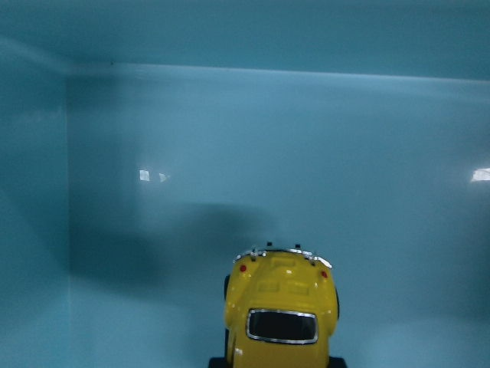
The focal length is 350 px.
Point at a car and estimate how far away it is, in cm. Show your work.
Position in the image: (281, 298)
Opposite edges: (225, 305), (338, 305)
Apparent size = 338 - 225 = 113 px
Real size: about 4.2 cm
Distance = focal length * real size / apparent size = 350 * 4.2 / 113 = 13.0 cm
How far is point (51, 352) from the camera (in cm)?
22.5
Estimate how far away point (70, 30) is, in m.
0.157
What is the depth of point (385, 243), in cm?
19.6
